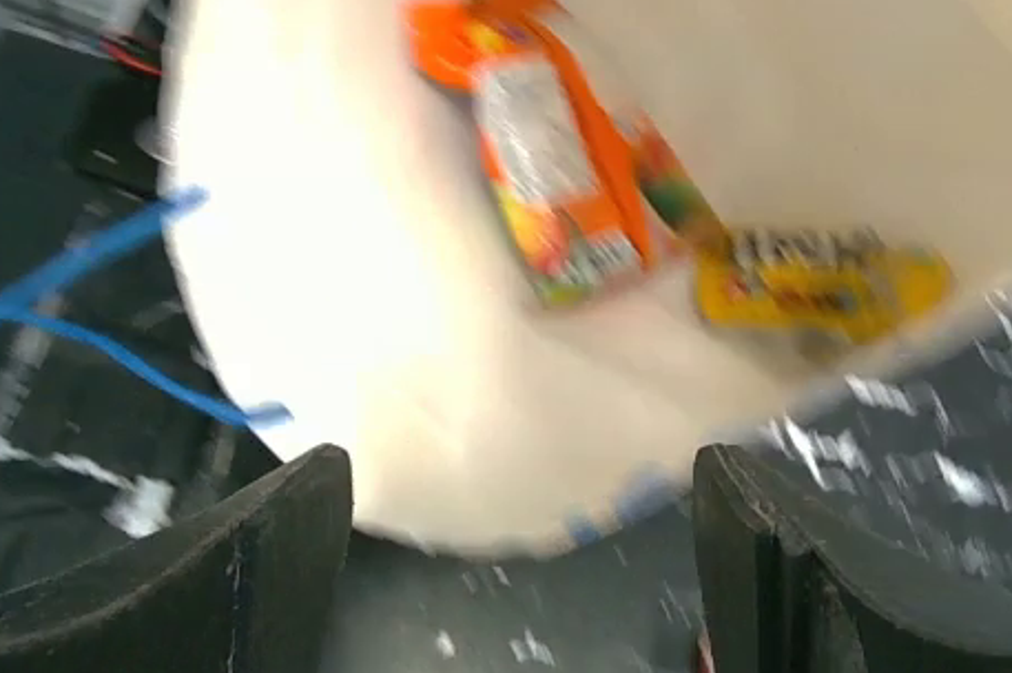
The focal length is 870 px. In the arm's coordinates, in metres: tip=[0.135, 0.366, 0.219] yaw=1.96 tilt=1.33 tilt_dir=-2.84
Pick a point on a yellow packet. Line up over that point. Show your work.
Yellow packet: at (824, 284)
Spot straight below the gripper: (359, 623)
Gap right in the picture: about 0.199 m
Gap up in the picture: about 0.159 m
Picture right, in the arm's axes = (cos(yaw), sin(yaw)) = (cos(1.96), sin(1.96)) = (-0.379, 0.925)
Picture up, in the arm's axes = (-sin(yaw), cos(yaw)) = (-0.925, -0.379)
Move = gap right * picture right + gap up * picture up = 0.199 * (-0.379, 0.925) + 0.159 * (-0.925, -0.379) = (-0.222, 0.124) m
Target = tip + move = (0.135, 0.366) + (-0.222, 0.124) = (-0.087, 0.490) m
Length of the move = sqrt((-0.222)^2 + 0.124^2) = 0.254 m
Lined up before the move (within 0.02 m)? 0.254 >= 0.02, so no
